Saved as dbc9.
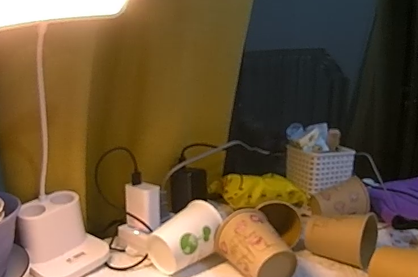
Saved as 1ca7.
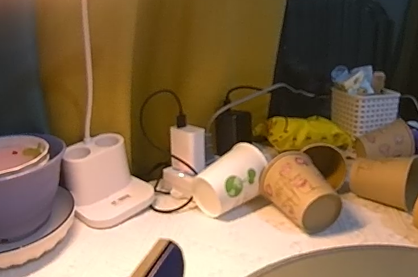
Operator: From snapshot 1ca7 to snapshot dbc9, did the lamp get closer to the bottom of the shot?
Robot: Yes
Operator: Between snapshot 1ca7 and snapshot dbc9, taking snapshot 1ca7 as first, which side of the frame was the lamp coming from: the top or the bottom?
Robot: The top
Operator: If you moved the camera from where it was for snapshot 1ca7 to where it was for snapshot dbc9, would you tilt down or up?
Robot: Up
